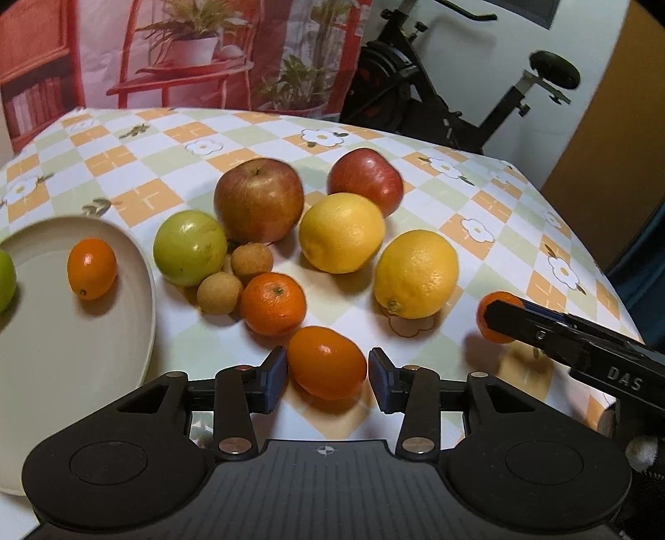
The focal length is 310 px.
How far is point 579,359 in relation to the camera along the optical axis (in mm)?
109

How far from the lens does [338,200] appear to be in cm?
20.1

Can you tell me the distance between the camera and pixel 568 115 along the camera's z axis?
874 millimetres

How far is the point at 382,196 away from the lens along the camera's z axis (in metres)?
0.235

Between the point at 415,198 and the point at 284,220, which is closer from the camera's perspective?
the point at 284,220

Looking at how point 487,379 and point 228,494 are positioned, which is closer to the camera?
point 228,494

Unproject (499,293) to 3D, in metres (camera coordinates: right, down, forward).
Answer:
(0.114, 0.008, 0.182)

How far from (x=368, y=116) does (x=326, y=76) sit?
0.309 metres

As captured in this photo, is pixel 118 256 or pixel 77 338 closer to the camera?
pixel 77 338

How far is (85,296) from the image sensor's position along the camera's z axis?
0.147m

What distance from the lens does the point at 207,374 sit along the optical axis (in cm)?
15.9

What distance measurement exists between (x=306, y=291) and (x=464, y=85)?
4.728ft

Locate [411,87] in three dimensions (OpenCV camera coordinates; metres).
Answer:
(0.369, -0.833, 1.124)

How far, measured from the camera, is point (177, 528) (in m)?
0.034

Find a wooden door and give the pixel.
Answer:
(602, 124)

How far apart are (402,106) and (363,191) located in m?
1.164

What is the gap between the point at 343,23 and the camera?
0.864 m

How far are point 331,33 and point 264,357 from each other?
3.869 feet

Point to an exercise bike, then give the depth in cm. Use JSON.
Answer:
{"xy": [425, 89], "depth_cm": 103.8}
